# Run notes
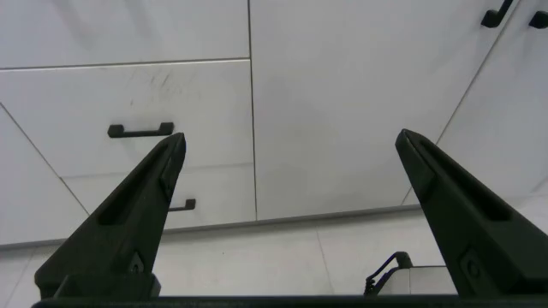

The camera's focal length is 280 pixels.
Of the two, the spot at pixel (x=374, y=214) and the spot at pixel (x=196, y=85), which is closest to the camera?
spot at pixel (x=196, y=85)
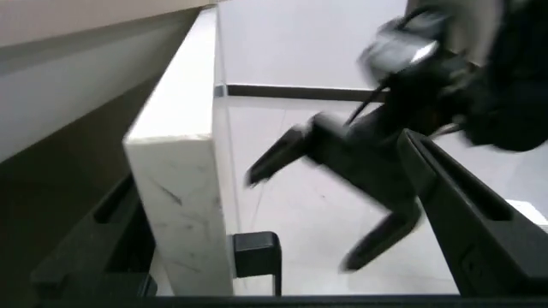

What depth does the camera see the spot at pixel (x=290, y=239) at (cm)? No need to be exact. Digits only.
92
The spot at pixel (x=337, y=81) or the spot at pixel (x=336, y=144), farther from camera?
spot at pixel (x=337, y=81)
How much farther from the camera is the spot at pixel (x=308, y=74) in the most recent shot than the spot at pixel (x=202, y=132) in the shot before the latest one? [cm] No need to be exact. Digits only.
125
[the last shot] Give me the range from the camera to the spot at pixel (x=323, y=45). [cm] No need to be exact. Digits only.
165
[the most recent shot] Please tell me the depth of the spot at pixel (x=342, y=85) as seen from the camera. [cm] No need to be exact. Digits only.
181
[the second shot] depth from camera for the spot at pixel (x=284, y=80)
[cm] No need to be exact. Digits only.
174
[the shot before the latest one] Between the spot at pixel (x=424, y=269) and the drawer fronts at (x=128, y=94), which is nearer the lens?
drawer fronts at (x=128, y=94)
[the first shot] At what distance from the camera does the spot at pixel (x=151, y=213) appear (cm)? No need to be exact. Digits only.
9
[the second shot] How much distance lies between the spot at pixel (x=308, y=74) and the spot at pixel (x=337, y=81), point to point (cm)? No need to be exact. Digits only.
20
